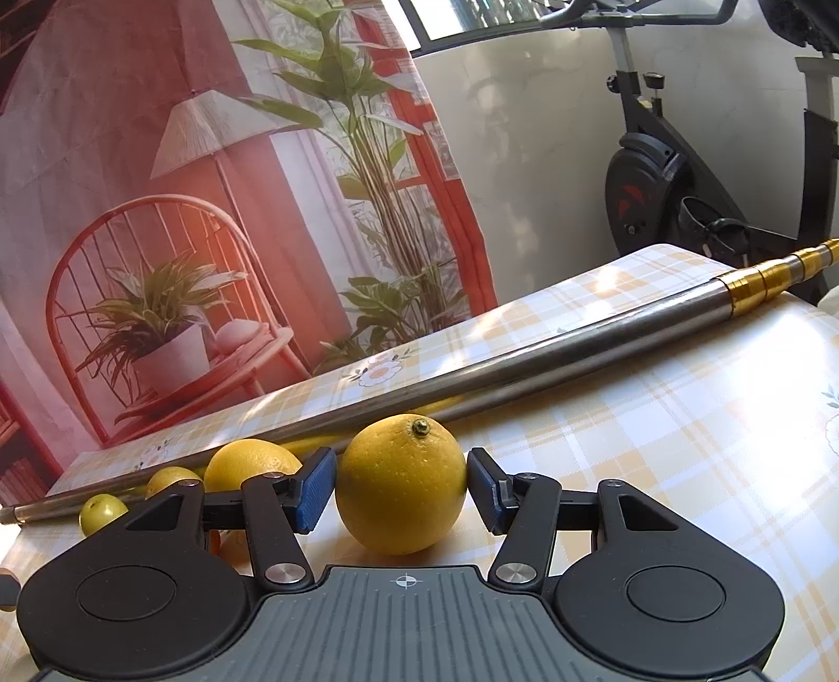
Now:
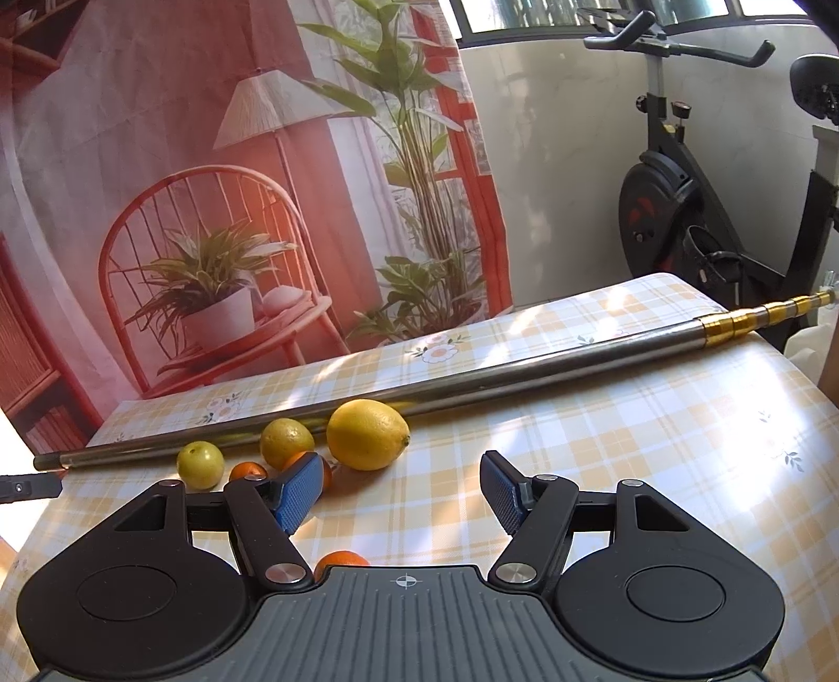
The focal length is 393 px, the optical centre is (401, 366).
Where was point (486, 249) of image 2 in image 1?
[464, 260]
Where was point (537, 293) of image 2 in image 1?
hidden
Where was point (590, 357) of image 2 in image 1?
[571, 350]
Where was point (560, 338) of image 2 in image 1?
[534, 335]
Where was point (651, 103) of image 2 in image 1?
[622, 81]
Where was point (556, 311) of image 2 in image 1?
[529, 304]
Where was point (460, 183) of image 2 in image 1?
[425, 190]
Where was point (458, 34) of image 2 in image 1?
[415, 43]
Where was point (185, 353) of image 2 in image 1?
[141, 399]
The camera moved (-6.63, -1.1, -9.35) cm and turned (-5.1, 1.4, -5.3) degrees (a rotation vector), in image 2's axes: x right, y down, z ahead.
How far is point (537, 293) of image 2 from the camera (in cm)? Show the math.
Same point in image 1: hidden, so can't triangulate
Depth by eye ≈ 139.8 cm
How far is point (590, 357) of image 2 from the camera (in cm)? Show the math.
Same point in image 1: (571, 350)
Lens distortion: too large to triangulate
Depth by eye ≈ 30.0 cm
